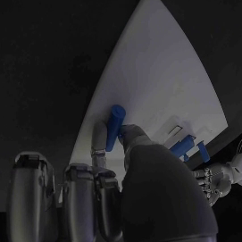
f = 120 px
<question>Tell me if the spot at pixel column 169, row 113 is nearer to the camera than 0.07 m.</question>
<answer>nope</answer>
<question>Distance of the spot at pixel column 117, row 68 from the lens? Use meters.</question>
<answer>0.099 m</answer>
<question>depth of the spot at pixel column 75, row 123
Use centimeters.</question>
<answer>12.8 cm</answer>
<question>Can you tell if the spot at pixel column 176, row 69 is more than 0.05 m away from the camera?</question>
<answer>yep</answer>
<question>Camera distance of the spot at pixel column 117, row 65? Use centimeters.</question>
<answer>9.8 cm</answer>
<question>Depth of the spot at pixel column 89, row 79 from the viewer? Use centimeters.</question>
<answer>10.1 cm</answer>
